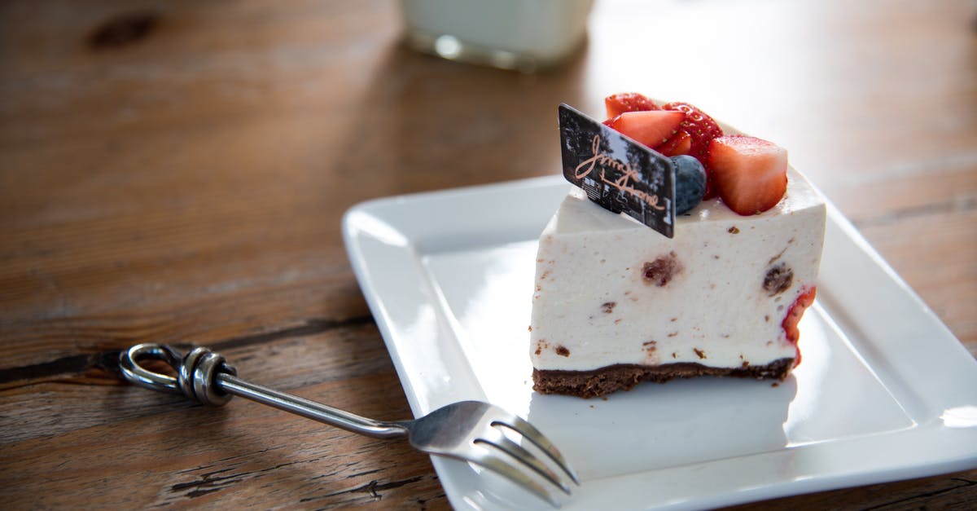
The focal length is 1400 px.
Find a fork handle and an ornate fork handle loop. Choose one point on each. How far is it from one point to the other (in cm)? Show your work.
Fork handle: at (225, 385), depth: about 40.1 cm
Ornate fork handle loop: at (186, 370), depth: about 40.2 cm
Difference across the image: about 1.2 cm
Depth difference = 40.2 - 40.1 = 0.1 cm
Distance = sqrt(difference across the image^2 + depth difference^2) = sqrt(1.2^2 + 0.1^2) = 1.2 cm
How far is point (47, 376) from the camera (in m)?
0.429
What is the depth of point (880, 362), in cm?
42.0
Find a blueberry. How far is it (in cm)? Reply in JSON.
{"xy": [688, 182], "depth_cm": 38.8}
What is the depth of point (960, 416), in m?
0.389
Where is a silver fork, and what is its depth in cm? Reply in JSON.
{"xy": [424, 433], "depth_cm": 38.0}
